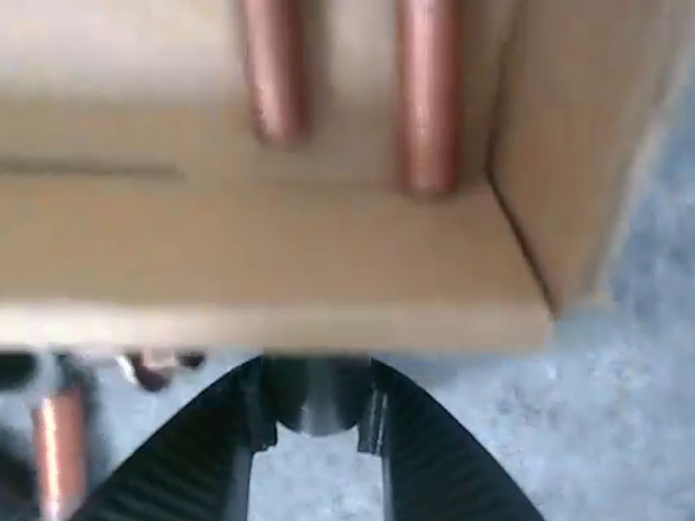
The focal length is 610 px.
Query: From the camera, how far is the spot at (51, 7)? In inches, please. Just the number.
Result: 3.9
Query: From the camera, how far is the spot at (159, 24)? In inches, please. Just the number.
Result: 3.9
Query: I want to know how far the spot at (154, 85) is from the spot at (108, 80). In inches, please. Just the number.
Result: 0.3
Query: Please determine how far apart the spot at (149, 170) and the spot at (51, 7) are. In inches, please. Just the number.
Result: 1.1
